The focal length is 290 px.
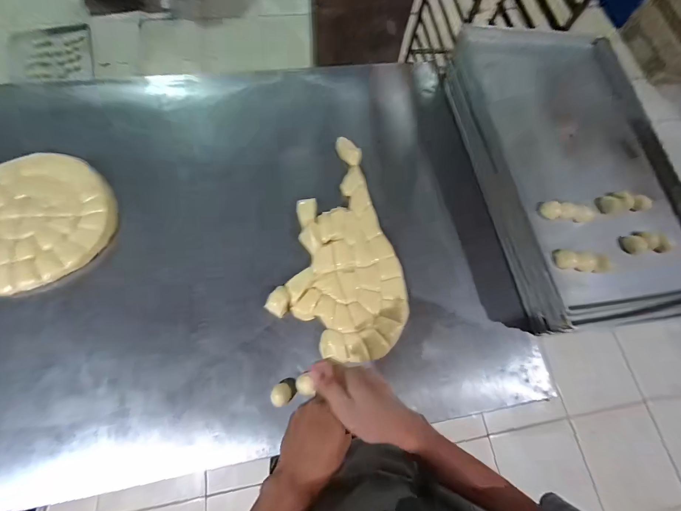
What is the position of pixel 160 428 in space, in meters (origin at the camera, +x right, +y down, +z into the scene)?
(-0.310, 0.298, 0.500)

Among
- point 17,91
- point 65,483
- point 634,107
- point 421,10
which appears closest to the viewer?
point 65,483

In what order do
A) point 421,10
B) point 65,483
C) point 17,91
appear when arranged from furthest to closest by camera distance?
point 421,10
point 17,91
point 65,483

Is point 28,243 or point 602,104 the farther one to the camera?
point 602,104

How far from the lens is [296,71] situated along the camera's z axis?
0.818m

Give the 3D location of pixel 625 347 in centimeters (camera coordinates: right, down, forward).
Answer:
(139.7, 45.4, 142.3)

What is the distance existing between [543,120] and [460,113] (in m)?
0.187

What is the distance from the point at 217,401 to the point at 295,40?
106.43 inches

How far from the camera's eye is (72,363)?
520 mm

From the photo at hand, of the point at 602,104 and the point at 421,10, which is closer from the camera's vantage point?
the point at 602,104

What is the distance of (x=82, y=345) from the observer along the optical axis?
533 millimetres

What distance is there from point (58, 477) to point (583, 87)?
1.508 metres

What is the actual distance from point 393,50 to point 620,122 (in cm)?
89.4

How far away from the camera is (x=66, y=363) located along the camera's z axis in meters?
0.520

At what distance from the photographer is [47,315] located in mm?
543

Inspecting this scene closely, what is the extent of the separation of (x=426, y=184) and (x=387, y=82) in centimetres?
33.2

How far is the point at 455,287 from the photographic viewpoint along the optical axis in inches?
24.07

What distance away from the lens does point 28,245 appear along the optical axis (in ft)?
1.841

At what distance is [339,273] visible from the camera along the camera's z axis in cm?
60.2

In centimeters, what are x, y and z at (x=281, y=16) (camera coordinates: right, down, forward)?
(-45.6, -184.9, 224.7)

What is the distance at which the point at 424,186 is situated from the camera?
2.252 feet

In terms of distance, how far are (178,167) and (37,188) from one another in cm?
27.0

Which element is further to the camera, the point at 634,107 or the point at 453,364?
the point at 634,107
